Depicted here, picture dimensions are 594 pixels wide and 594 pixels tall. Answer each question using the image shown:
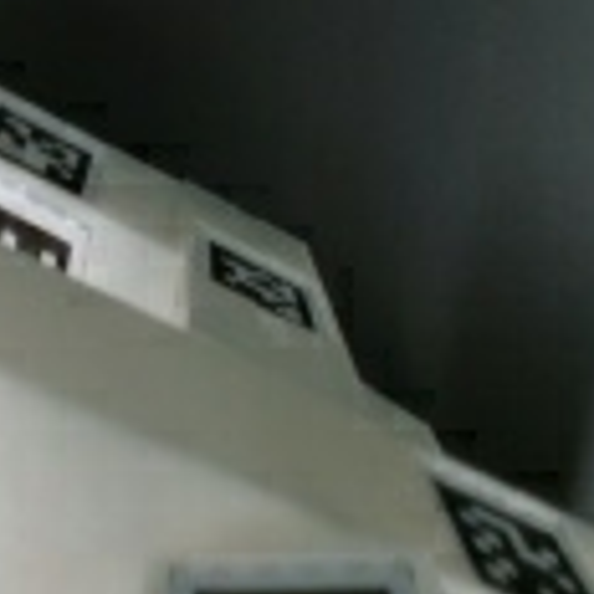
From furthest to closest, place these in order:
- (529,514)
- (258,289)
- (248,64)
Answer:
(248,64)
(258,289)
(529,514)

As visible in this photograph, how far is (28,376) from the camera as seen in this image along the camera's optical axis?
3.45 inches

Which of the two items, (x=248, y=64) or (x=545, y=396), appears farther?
(x=545, y=396)

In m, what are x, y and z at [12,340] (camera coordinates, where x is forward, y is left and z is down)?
(0.091, 0.033, 0.003)

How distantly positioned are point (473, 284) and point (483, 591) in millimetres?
104

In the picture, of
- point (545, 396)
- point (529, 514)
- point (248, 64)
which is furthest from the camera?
point (545, 396)

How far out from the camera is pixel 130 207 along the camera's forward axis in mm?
161

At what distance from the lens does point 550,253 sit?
199 millimetres

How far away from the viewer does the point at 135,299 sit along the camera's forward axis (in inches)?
6.05

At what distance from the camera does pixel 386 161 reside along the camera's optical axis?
190 mm

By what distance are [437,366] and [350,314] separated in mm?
23

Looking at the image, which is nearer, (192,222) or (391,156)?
(192,222)

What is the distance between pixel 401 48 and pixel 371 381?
4.5 cm

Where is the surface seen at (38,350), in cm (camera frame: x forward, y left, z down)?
(9.3, 3.0, 0.3)

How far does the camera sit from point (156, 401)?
96 mm

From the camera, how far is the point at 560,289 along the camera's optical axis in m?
0.20

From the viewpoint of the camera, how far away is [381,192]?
191mm

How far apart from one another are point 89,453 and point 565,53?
14.0 cm

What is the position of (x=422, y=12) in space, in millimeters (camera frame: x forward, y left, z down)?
(186, -28, -36)

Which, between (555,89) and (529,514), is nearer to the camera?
(529,514)

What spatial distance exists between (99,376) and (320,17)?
10.1cm

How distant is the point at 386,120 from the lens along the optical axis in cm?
18.9

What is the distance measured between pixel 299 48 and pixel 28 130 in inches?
2.37
